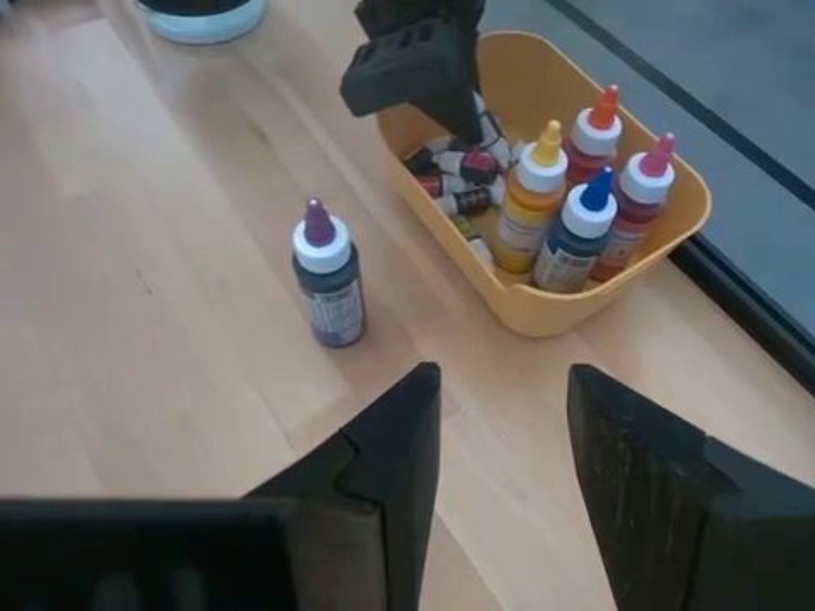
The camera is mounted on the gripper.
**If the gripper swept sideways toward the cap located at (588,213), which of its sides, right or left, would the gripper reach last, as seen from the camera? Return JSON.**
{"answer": "right"}

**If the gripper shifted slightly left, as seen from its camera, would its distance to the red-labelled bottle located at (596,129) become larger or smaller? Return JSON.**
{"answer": "larger"}

